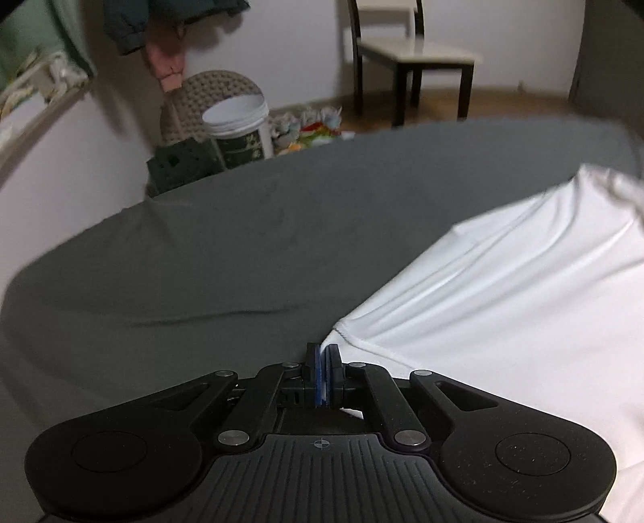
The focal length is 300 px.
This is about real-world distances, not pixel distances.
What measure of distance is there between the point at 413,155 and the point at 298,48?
47.96 inches

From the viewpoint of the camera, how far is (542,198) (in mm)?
251

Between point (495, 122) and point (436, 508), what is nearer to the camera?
point (436, 508)

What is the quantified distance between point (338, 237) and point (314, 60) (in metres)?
1.34

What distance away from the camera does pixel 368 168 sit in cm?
28.0

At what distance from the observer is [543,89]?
4.655 feet

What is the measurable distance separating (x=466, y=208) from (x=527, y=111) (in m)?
1.89

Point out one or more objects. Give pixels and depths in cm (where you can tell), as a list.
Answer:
- dark-legged chair [410, 60]: 80.2 cm
- white garment [503, 306]
- woven stool [209, 97]: 108.8 cm
- dark grey bed sheet [225, 258]
- white bucket [237, 129]: 92.2 cm

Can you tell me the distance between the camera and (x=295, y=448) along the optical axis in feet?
0.20

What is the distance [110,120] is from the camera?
2.342 ft

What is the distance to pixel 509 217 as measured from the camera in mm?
240

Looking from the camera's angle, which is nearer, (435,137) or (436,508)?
(436,508)

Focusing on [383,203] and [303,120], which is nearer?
[383,203]

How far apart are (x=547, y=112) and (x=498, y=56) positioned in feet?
1.79

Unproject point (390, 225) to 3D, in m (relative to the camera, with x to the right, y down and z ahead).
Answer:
(0.053, -0.049, 0.239)

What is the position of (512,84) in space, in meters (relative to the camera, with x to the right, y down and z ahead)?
(1.198, -1.295, 1.379)

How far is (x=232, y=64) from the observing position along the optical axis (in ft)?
3.41

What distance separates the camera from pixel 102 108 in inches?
25.81
